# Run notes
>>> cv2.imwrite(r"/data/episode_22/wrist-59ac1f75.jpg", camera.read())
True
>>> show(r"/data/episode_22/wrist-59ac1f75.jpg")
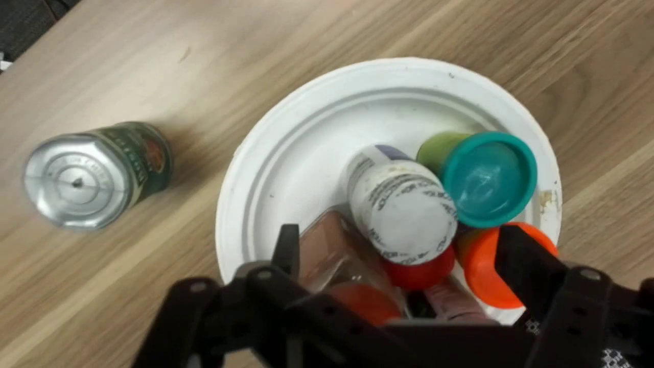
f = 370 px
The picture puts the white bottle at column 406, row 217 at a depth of 160 mm.
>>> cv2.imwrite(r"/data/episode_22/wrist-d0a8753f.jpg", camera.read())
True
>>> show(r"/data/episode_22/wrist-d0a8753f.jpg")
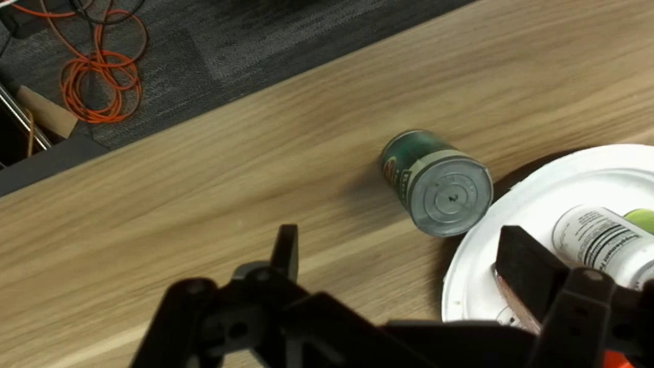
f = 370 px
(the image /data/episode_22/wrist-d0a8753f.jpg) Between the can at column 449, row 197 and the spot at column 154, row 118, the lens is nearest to the can at column 449, row 197.
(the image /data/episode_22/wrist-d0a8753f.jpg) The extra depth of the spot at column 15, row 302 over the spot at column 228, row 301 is 147 mm.
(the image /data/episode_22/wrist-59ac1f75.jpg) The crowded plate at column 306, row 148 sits 231 mm from the camera.
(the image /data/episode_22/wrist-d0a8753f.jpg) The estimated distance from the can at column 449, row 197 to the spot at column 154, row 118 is 1267 mm.
